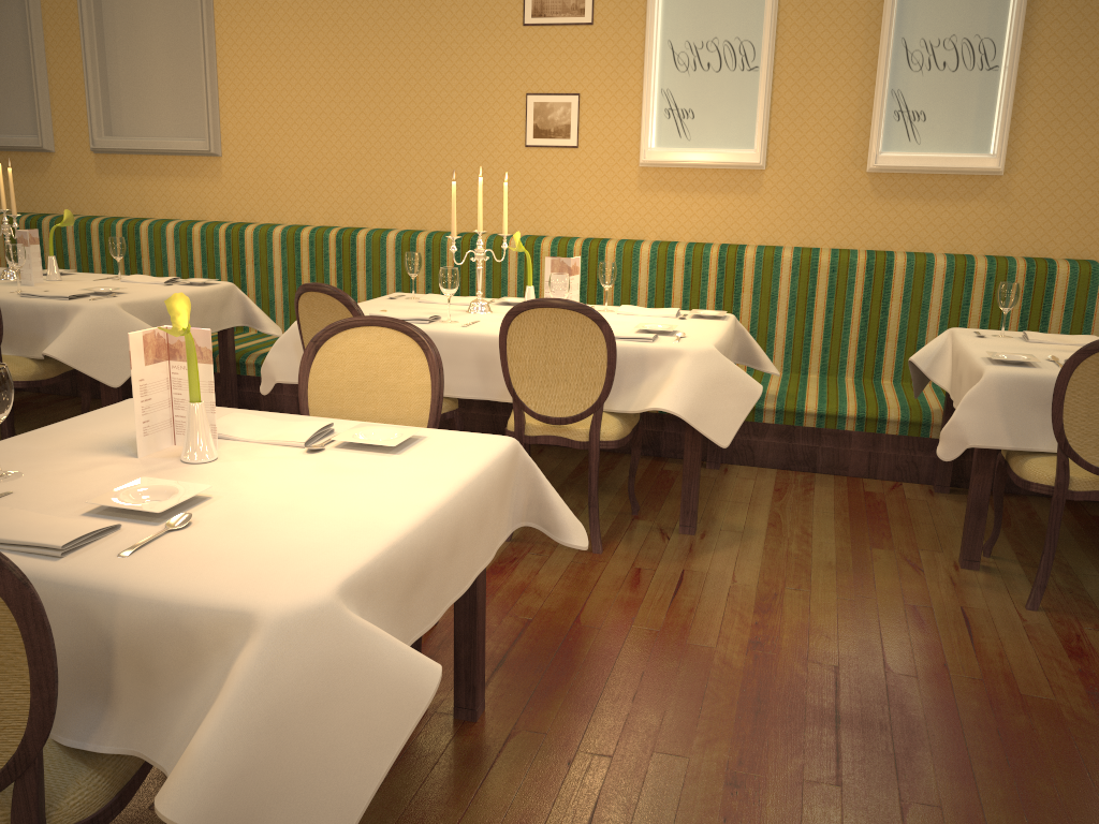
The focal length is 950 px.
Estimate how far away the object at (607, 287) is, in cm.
444.9
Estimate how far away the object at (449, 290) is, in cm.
400.4
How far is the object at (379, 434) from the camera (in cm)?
222.2
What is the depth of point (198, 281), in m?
5.06
